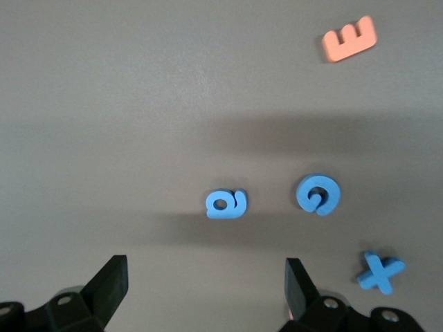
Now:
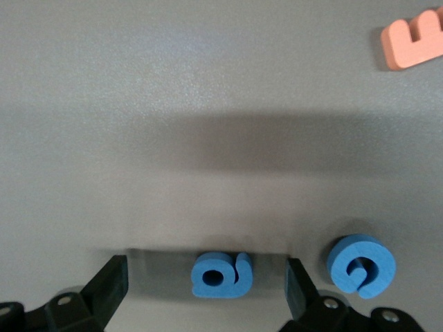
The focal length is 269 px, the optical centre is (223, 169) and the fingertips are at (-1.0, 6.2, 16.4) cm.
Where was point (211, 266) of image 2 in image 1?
[219, 196]
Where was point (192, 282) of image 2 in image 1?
[207, 208]
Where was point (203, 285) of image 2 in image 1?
[214, 209]
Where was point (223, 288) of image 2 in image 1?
[227, 211]
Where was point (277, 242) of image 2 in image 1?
[262, 180]
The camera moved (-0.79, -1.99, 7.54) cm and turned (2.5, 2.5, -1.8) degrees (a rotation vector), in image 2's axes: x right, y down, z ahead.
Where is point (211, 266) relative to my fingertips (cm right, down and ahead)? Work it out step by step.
In image 1: (219, 196)
Lens distortion: small
Without the rotation = (219, 196) rotated by (-2.5, -2.5, 1.8) degrees = (206, 208)
Parallax in y = 208 − 266 = -58 px
Pixels from centre = 208 − 169 = 39 px
Depth = (focal length × move down − pixels from centre × move ahead) / parallax = (269 × (-1.99) − 39 × 7.54) / (-58) = (-535.31 − 294.06) / (-58) = -829.37 / (-58) = 14.3 cm
Right of the camera = (x − centre x) × depth / focal length = (211 − 223) × 14.3 / 269 = -0.6 cm
Down from the camera = (y − centre y) × depth / focal length = (266 − 169) × 14.3 / 269 = 5.2 cm
From the fingertips = (right, down, depth) − fingertips = (-0.6, 5.2, 14.3) − (-1.0, 6.2, 16.4) = (0.4, -1.0, -2.1) cm
Is that point where the fingertips would close? maybe
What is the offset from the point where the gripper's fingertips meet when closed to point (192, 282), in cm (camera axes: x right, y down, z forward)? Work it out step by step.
In image 1: (207, 208)
Lens distortion: small
Without the rotation = (207, 208) rotated by (-2.5, -2.5, 1.8) degrees = (194, 220)
Parallax in y = 220 − 282 = -62 px
Pixels from centre = 220 − 169 = 51 px
Depth = (focal length × move down − pixels from centre × move ahead) / parallax = (269 × (-1.99) − 51 × 7.54) / (-62) = (-535.31 − 384.54) / (-62) = -919.85 / (-62) = 14.8 cm
Right of the camera = (x − centre x) × depth / focal length = (192 − 223) × 14.8 / 269 = -1.7 cm
Down from the camera = (y − centre y) × depth / focal length = (282 − 169) × 14.8 / 269 = 6.2 cm
From the fingertips = (right, down, depth) − fingertips = (-1.7, 6.2, 14.8) − (-1.0, 6.2, 16.4) = (-0.7, 0.0, -1.6) cm
Is that point where the fingertips would close? yes
